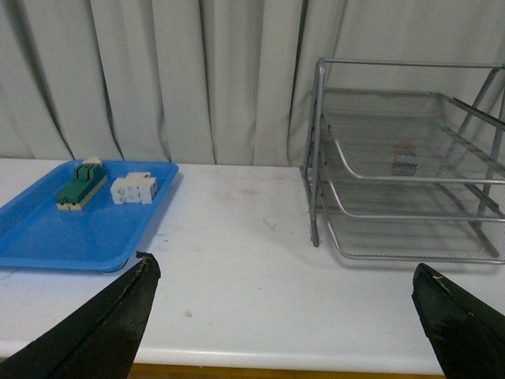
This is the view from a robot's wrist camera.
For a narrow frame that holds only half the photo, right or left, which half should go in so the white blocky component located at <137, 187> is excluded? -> Right
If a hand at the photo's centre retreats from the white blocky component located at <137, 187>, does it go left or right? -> Right
